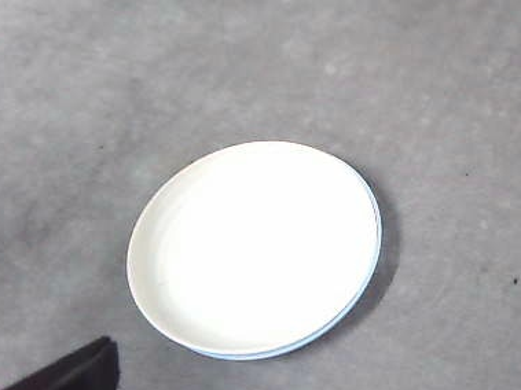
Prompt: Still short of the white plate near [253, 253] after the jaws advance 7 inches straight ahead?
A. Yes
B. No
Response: A

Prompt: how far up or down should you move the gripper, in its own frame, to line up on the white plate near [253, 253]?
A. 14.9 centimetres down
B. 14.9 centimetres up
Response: A

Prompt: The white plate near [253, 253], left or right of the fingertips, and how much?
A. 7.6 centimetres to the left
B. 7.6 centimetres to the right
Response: A

